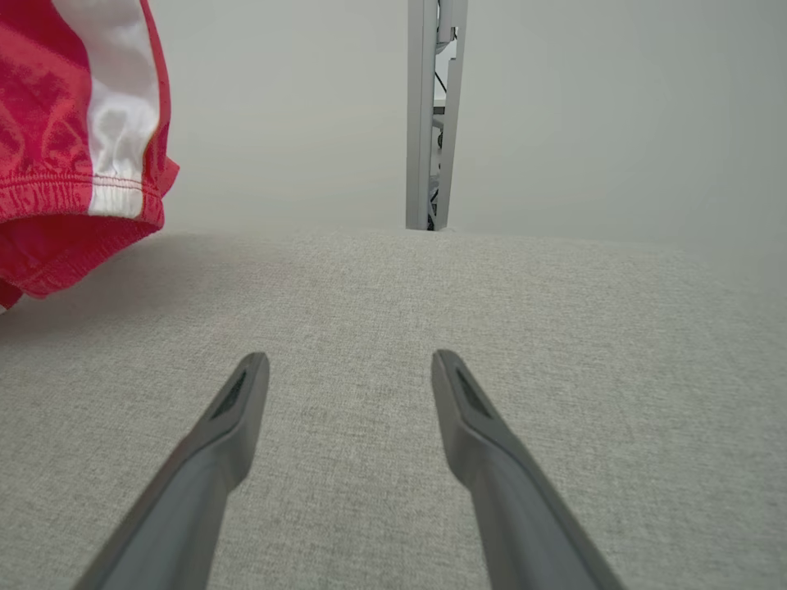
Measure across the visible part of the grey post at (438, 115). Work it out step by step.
True size ≈ 6.9 cm
Edge pixels: (407, 115), (458, 115)
Size in pixels = 458 − 407 = 51 px
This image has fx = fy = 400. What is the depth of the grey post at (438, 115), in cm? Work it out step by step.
Depth = focal length × true size ÷ size in pixels = 400 × 6.9 ÷ 51 = 54.1 cm
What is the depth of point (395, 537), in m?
0.138
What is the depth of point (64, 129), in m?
0.178
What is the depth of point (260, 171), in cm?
64.1
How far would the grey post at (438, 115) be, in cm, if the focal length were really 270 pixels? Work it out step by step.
Depth = focal length × true size ÷ size in pixels = 270 × 6.9 ÷ 51 = 36.5 cm
